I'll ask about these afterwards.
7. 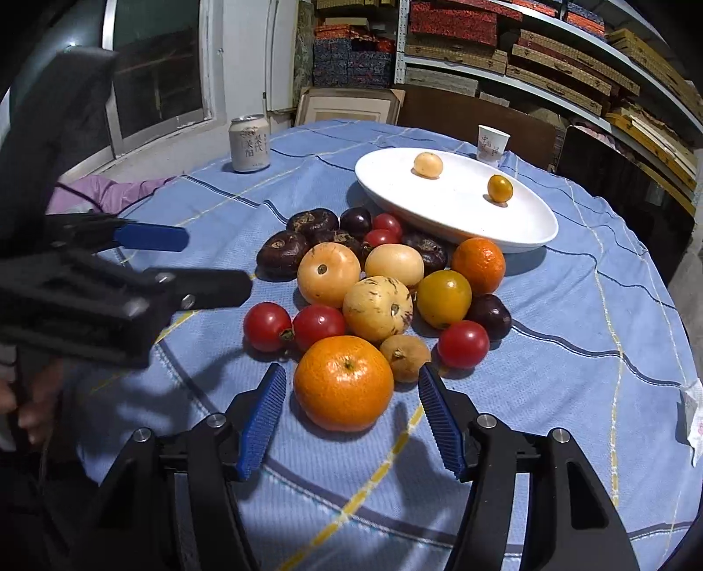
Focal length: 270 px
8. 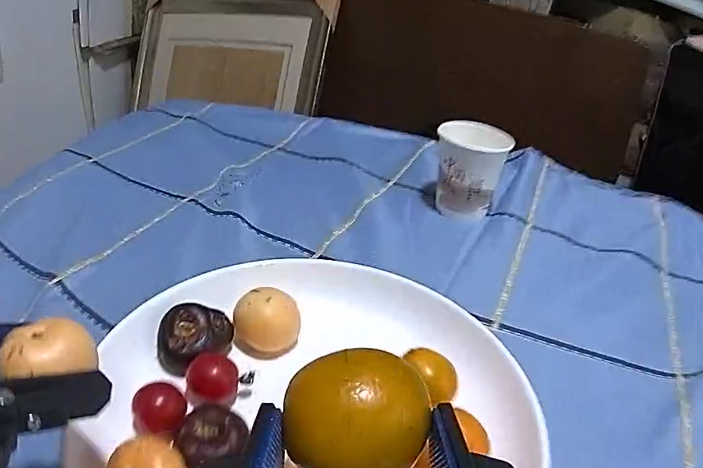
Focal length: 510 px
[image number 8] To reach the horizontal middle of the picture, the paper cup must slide left.
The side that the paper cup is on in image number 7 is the right.
